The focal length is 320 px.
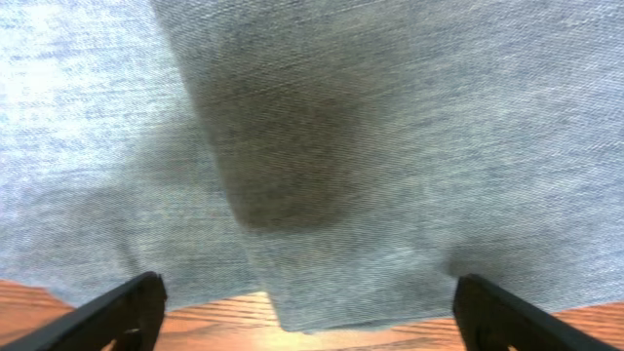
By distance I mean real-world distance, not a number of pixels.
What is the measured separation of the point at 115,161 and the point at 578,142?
0.18 m

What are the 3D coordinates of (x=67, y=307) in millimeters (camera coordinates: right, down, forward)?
(-125, 69, 162)

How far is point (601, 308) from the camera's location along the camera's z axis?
0.492 feet

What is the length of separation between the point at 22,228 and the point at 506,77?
0.20m

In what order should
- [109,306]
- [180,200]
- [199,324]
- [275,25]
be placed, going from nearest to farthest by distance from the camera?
[109,306] → [275,25] → [180,200] → [199,324]

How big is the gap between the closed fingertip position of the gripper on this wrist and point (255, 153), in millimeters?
54

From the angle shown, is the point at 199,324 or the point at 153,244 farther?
the point at 199,324

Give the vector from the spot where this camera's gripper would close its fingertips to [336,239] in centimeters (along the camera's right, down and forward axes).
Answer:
(1.1, -0.8, 3.4)

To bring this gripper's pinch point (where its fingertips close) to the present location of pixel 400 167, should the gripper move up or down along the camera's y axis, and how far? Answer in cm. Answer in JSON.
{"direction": "up", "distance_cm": 3.7}

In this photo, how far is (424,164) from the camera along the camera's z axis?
0.12 metres

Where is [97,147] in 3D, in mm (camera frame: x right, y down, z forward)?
(-87, -11, 129)

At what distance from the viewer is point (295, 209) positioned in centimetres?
12.6

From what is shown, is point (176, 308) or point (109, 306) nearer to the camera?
point (109, 306)

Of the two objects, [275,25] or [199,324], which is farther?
[199,324]

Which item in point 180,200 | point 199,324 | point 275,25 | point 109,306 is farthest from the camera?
point 199,324

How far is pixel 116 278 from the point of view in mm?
141

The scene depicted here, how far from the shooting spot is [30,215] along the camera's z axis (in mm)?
134

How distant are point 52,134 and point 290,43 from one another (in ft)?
0.34

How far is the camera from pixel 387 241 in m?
0.13

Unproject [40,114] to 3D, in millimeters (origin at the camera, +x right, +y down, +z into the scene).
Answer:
(-108, -24, 126)

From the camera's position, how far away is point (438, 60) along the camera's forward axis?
4.30 inches

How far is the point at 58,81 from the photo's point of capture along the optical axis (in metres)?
0.12

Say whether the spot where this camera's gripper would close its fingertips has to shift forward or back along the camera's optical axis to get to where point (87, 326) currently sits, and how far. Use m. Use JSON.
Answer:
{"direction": "back", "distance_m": 0.031}

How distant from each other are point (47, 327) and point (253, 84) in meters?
0.09

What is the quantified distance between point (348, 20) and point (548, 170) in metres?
0.09

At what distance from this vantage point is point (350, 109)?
0.12m

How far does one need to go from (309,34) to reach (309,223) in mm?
70
